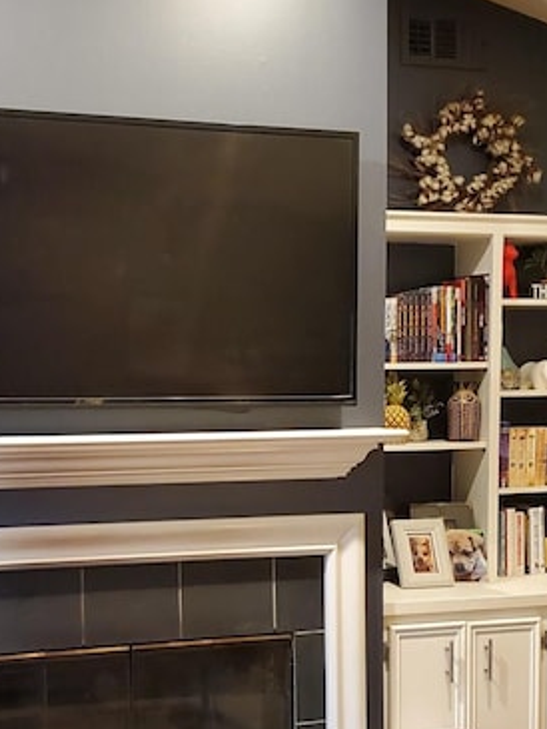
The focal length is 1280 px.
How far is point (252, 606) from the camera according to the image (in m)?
3.81

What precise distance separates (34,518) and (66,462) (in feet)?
0.63

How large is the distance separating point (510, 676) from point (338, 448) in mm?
1101

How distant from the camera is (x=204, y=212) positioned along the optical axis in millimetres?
3701

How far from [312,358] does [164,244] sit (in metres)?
0.56

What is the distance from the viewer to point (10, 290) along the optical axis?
3462mm

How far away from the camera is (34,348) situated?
3.48m

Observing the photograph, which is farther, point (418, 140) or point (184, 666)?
point (418, 140)

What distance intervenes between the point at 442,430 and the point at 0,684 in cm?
198

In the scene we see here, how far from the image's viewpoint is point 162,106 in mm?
3742

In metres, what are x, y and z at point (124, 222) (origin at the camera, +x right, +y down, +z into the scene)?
(-0.42, -0.39, 3.60)

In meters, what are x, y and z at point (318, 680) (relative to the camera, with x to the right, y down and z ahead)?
(0.14, 0.97, 3.89)

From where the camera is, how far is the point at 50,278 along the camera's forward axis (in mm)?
3508

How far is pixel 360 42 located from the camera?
13.1 ft

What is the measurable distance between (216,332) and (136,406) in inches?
12.5

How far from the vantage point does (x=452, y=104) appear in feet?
15.7

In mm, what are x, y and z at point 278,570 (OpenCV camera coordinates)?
(16, 623, 3849)

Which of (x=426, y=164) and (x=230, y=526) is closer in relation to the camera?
(x=230, y=526)

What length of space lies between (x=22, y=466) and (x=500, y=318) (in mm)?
1978

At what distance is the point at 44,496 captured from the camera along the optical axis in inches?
139
